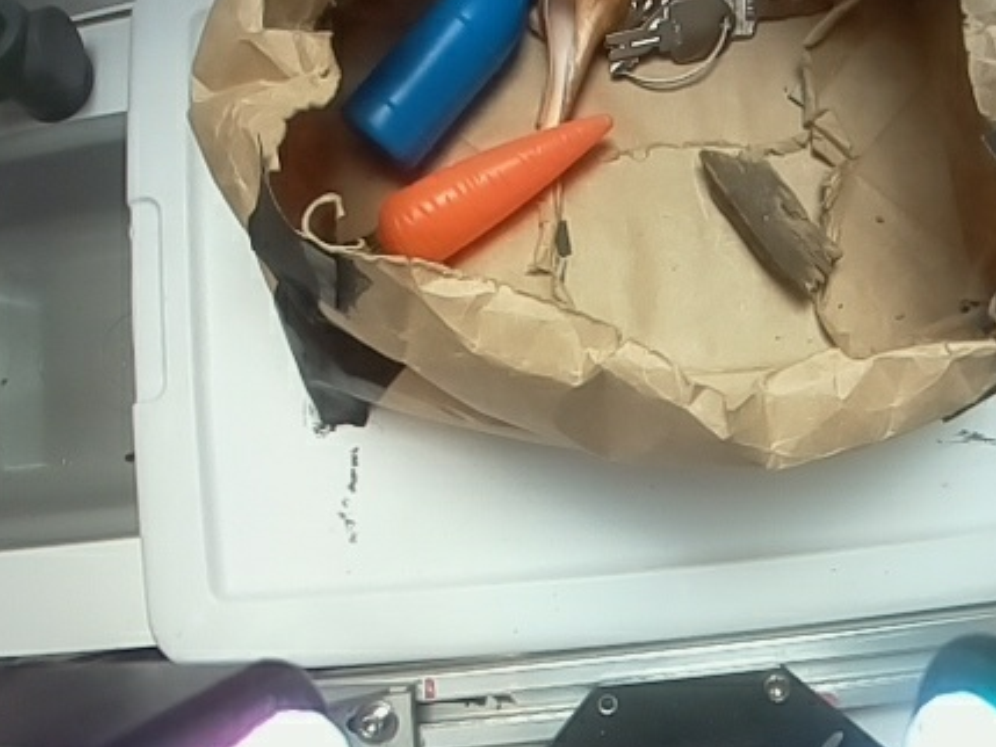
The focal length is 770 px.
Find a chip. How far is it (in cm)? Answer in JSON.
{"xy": [767, 226], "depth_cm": 28.8}
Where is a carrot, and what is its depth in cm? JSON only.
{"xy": [493, 189], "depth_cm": 28.6}
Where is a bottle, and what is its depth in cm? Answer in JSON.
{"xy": [456, 42], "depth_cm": 28.6}
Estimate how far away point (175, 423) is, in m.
0.300
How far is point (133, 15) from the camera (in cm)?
31.6
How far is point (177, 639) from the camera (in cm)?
29.4
